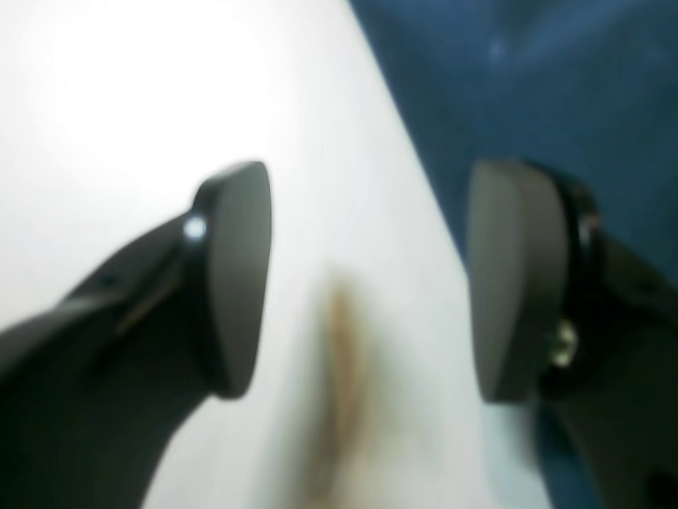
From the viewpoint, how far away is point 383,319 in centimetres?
13.5

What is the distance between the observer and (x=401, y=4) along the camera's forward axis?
0.15 meters

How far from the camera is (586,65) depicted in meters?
0.14

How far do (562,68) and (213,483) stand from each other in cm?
13.4

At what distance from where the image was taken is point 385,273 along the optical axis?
0.447 feet

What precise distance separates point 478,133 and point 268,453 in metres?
0.09

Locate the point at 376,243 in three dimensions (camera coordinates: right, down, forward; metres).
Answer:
(0.009, -0.003, 0.137)

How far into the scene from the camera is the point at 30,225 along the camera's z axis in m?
0.14

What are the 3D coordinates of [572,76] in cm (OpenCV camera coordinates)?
(6.2, -4.7, 14.5)

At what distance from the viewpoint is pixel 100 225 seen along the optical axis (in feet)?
0.46

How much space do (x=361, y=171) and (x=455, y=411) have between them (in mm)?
62

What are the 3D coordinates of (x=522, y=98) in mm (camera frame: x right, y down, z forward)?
(48, -41, 144)

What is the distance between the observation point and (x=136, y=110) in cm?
14.5

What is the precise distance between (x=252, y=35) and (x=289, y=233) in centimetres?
5.3

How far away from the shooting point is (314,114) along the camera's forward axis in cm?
14.2

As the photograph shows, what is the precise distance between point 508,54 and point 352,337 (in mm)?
84

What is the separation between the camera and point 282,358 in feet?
0.44

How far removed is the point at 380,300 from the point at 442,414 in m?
0.03
